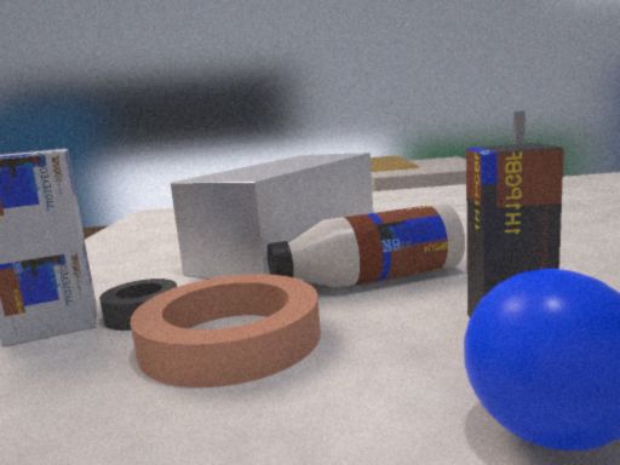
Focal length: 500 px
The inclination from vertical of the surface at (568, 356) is 27°.
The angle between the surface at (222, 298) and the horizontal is 90°.
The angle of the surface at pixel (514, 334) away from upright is 33°.
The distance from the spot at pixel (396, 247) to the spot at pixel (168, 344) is 184 millimetres.
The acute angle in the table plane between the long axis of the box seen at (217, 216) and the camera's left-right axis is 60°.
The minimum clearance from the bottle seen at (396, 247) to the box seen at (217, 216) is 12 millimetres.
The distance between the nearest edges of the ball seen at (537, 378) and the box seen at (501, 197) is 48 millimetres.
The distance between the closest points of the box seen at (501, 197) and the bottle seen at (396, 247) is 68 millimetres.
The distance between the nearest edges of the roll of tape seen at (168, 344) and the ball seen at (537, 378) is 94 millimetres.
